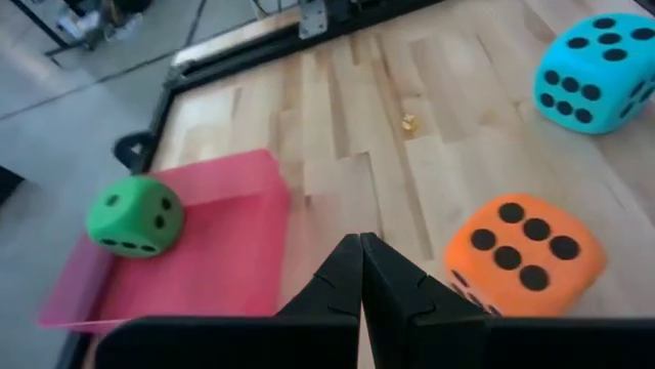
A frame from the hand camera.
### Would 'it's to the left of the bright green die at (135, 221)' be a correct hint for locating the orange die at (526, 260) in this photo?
no

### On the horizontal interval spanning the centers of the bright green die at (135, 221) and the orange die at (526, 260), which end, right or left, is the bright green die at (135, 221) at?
left

